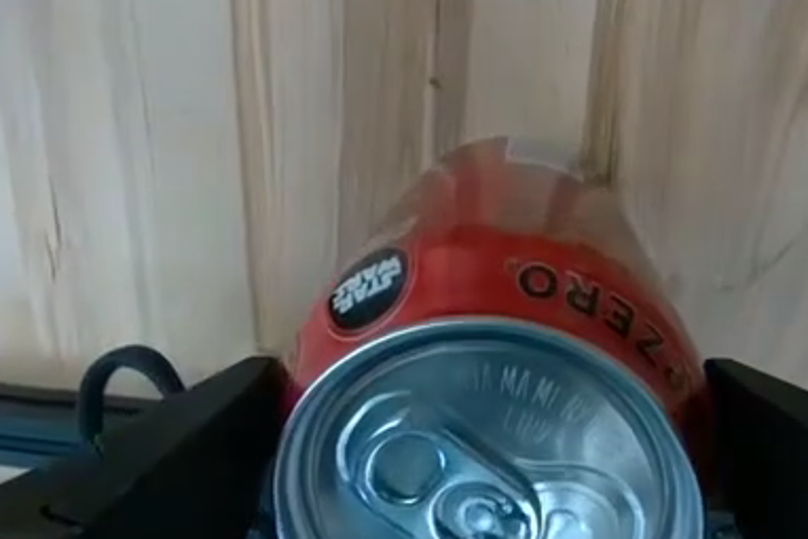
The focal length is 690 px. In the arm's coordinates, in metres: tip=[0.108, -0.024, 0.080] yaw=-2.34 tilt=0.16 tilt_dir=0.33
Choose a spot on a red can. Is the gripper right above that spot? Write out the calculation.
Red can: at (489, 440)
Going straight down, the gripper lands at: (516, 250)
Error right in the picture ≈ 0.000 m
Error up in the picture ≈ 0.008 m (measured parallel to the ground, though from here the point appears below the landing spot)
Picture right, in the arm's axes = (cos(yaw), sin(yaw)) = (cos(-2.34), sin(-2.34)) = (-0.696, -0.718)
Picture up, in the arm's axes = (-sin(yaw), cos(yaw)) = (0.718, -0.696)
Move = error right × picture right + error up × picture up = 0.000 × (-0.696, -0.718) + 0.008 × (0.718, -0.696) = (0.006, -0.006) m
Target = tip + move = (0.108, -0.024) + (0.006, -0.006) = (0.114, -0.030) m
Distance to move = √(0.006² + (-0.006)²) = 0.008 m
Lined up (within 0.02 m)? 0.008 < 0.02, so yes
